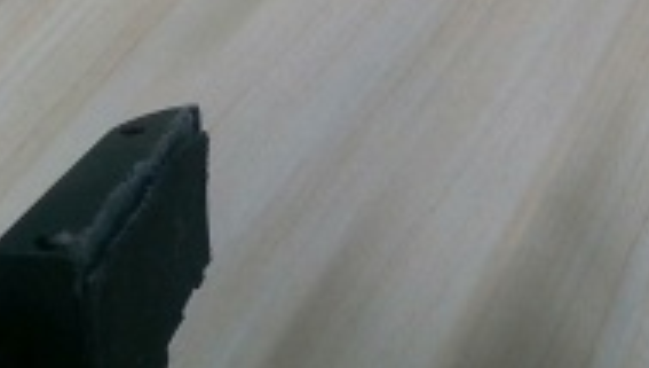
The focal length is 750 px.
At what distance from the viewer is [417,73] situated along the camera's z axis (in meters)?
0.150

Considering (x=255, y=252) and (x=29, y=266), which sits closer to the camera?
(x=29, y=266)

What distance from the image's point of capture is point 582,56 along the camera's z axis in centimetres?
14.9

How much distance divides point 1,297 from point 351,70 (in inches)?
3.74

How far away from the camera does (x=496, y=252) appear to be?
13.5 cm

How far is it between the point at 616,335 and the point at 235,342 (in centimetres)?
6.6

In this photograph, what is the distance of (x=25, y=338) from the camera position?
69mm

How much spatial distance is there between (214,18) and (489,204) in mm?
69

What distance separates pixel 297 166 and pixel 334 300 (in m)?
0.027

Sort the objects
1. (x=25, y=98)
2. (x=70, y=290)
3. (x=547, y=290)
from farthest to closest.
(x=25, y=98)
(x=547, y=290)
(x=70, y=290)

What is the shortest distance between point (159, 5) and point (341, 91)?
4.4 cm

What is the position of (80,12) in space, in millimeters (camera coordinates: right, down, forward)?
(-51, -37, 160)

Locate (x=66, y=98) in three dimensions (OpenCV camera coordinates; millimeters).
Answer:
(-51, -17, 152)

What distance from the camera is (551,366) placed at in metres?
0.128

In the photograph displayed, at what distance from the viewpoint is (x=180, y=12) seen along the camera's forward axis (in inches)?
6.23

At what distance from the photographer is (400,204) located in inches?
5.52

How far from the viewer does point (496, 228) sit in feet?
0.449

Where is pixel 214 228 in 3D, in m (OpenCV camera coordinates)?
(-0.020, 0.008, 0.141)

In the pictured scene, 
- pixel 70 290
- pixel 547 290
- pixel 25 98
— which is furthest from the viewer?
pixel 25 98

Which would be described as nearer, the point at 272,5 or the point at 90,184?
the point at 90,184

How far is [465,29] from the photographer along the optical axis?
0.153m

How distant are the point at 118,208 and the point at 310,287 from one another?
2.62 inches
